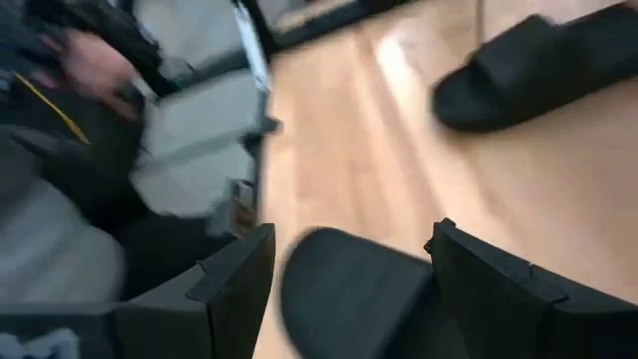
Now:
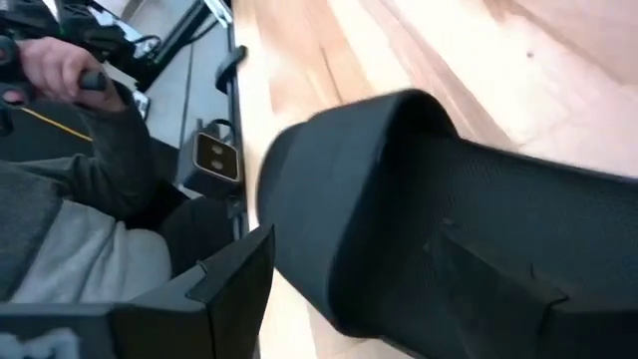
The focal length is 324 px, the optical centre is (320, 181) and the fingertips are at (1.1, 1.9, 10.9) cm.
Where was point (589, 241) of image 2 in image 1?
out of view
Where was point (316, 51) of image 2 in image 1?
[346, 161]
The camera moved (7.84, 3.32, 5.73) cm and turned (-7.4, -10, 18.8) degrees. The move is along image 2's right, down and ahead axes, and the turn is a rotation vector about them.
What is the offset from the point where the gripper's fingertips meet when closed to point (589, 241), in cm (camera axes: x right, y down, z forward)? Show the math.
In image 1: out of view, so can't triangulate
Depth ≈ 10.9 cm
Right of the camera ≈ 9.2 cm
Down from the camera ≈ 2.1 cm
Offset = (right, down, depth) − fingertips = (9.2, 2.1, 10.9) − (1.1, 1.9, 10.9) = (8.1, 0.2, 0.0) cm
Between the fingers? no
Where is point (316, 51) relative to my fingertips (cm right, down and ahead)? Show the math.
In image 1: (346, 161)
Lens distortion: small
Without the rotation = (346, 161) rotated by (7.4, 10, -18.8) degrees = (389, 101)
Shift in x = 389 − 316 = 73 px
Pixels from centre = 389 − 320 = 69 px
Depth = (focal length × move right − pixels from centre × move ahead) / shift = (324 × 7.84 − 69 × 5.73) / 73 = (2540.16 − 395.37) / 73 = 2144.79 / 73 = 29.4 cm
Right of the camera = (x − centre x) × depth / focal length = (316 − 320) × 29.4 / 324 = -0.4 cm
Down from the camera = (y − centre y) × depth / focal length = (51 − 181) × 29.4 / 324 = -11.8 cm
Offset = (right, down, depth) − fingertips = (-0.4, -11.8, 29.4) − (1.1, 1.9, 10.9) = (-1.5, -13.7, 18.5) cm
Between the fingers? no
